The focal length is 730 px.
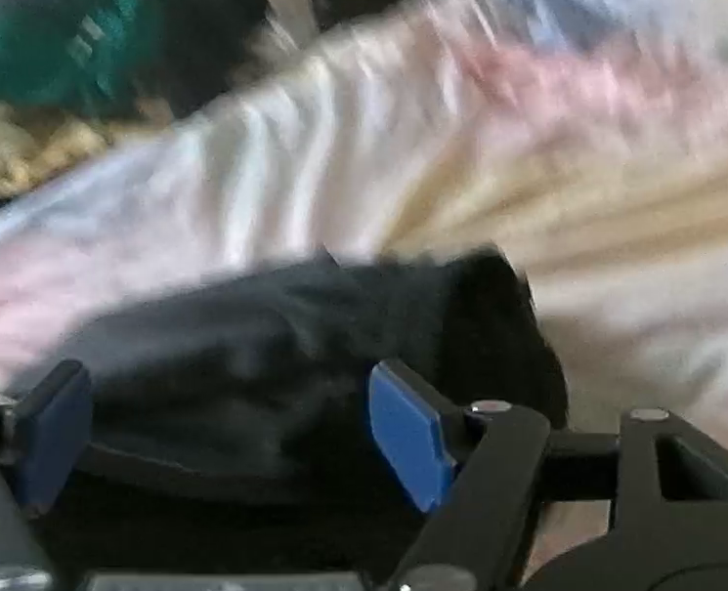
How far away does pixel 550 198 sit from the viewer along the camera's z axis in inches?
22.08

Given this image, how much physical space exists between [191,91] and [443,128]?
2.819 ft

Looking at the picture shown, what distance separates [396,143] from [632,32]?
1.025 feet

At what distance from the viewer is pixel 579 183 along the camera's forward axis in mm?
563

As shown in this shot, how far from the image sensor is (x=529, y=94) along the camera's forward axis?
70.5cm

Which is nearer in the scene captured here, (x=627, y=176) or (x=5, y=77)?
(x=627, y=176)

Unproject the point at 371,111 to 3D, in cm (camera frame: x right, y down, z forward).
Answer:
(1.1, -19.5, 76.5)

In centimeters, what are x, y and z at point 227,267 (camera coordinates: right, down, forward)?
(-11.7, -2.4, 61.7)

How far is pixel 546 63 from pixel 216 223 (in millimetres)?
391

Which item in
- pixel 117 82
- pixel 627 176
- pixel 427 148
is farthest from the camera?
pixel 117 82

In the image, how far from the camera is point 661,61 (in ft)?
2.242

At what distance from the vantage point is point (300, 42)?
53.94 inches

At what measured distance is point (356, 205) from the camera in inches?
25.06

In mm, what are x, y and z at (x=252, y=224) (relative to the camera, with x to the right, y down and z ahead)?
(-102, -65, 661)

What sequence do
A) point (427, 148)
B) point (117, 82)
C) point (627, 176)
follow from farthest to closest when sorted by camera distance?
point (117, 82), point (427, 148), point (627, 176)

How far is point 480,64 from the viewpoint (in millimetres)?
779

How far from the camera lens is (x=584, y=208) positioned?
0.534 metres

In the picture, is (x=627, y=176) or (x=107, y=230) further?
(x=107, y=230)

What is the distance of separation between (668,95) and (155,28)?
1125mm

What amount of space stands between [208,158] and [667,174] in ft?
1.547

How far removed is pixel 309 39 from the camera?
1.370 meters

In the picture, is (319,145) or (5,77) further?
(5,77)

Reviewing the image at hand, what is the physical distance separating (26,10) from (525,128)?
4.837 feet
